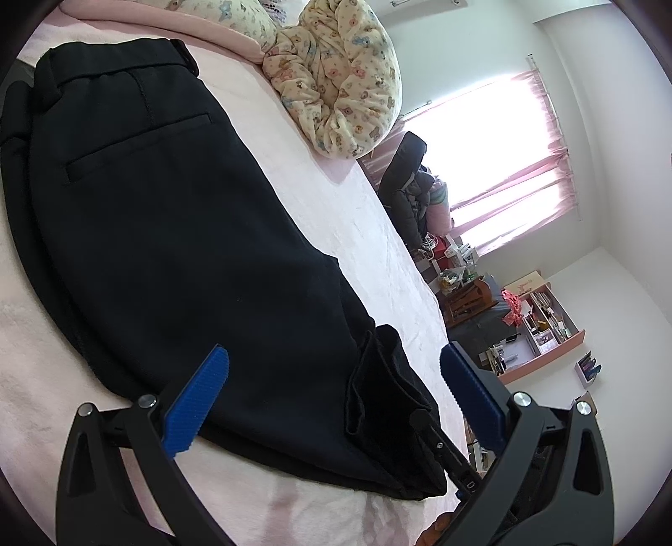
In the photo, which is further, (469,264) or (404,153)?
(469,264)

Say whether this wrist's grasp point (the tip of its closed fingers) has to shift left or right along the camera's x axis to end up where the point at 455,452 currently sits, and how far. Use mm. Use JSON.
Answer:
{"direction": "right", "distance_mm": 98}

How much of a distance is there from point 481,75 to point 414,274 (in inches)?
88.67

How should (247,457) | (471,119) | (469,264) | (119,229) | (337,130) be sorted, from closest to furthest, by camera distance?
(119,229) → (247,457) → (337,130) → (471,119) → (469,264)

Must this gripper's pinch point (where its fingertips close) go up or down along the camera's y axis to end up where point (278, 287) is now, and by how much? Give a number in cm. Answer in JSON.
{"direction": "up", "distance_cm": 2.6}

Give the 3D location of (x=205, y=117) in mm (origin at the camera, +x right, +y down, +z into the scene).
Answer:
(-105, -128, 162)

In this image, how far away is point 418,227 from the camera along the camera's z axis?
5.975 feet

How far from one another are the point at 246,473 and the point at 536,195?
328.7 cm

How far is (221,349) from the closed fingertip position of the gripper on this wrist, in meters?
0.057

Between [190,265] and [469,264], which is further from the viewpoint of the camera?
[469,264]

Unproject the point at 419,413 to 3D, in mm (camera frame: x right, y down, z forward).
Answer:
(73, 120, 194)

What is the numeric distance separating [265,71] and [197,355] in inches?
27.44

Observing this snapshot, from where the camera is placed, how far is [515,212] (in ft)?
7.749

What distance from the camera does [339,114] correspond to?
549 mm

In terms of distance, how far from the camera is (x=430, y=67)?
1.722 meters

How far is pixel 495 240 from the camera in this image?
8.539ft

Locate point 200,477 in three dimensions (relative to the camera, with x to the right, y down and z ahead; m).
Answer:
(-0.069, 0.103, 0.088)

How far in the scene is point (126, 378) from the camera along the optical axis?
0.079 meters

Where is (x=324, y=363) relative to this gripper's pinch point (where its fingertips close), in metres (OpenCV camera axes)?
(-0.010, 0.045, 0.095)

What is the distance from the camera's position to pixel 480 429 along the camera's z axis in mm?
66

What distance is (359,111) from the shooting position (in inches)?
21.66

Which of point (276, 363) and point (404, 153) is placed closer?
point (276, 363)

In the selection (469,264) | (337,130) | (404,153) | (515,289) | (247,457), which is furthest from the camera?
(515,289)

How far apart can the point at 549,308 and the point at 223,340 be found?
3.512 meters

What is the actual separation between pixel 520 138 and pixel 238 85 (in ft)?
9.161

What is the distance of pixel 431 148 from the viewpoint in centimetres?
213.4

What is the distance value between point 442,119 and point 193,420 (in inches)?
104.64
